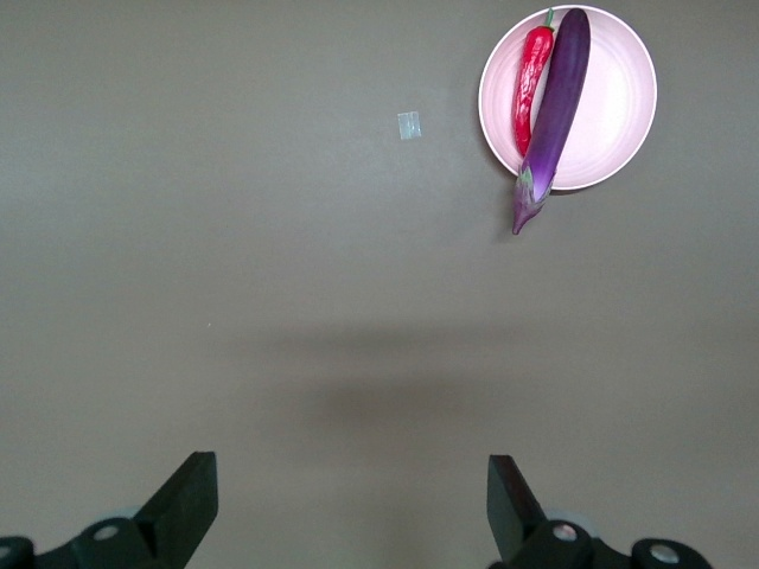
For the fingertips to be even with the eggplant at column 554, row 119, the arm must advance 342 millimetres.
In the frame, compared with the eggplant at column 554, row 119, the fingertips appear lower.
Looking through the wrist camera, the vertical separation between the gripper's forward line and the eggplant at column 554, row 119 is 214 millimetres up.
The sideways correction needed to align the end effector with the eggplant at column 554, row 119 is 191 millimetres right.
